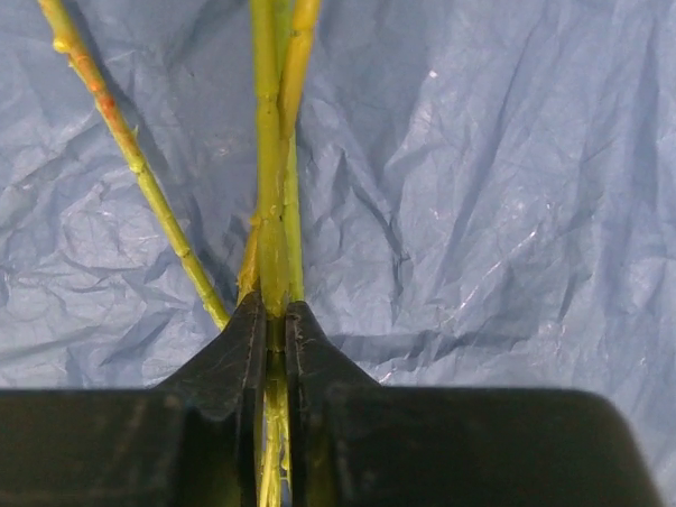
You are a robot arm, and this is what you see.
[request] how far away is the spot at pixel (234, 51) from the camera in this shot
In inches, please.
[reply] That's 4.8 inches.
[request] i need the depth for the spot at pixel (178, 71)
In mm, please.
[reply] 123 millimeters, roughly.
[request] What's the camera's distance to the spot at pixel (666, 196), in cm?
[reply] 14.3 centimeters, roughly.
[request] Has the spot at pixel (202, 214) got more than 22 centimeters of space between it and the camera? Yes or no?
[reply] No.
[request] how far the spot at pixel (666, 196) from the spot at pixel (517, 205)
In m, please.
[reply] About 0.040 meters, straight-line.
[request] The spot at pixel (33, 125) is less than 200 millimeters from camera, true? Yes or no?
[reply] Yes.
